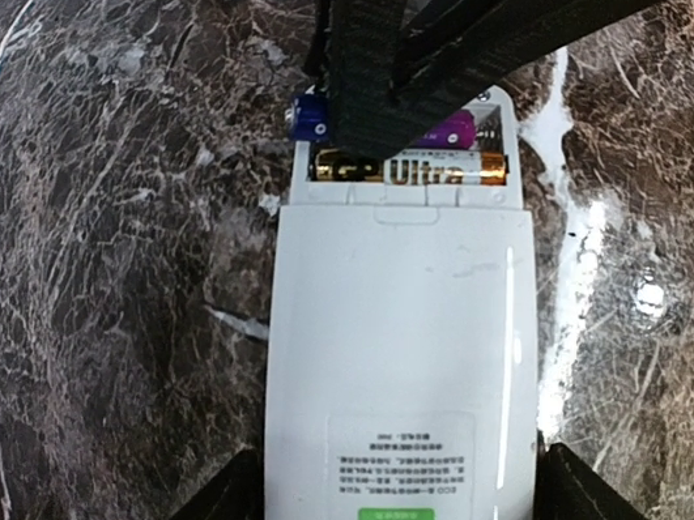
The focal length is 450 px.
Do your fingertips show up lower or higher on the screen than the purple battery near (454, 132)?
In the camera image, the fingertips appear lower than the purple battery near (454, 132).
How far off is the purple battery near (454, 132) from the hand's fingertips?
7.8 centimetres in a straight line.
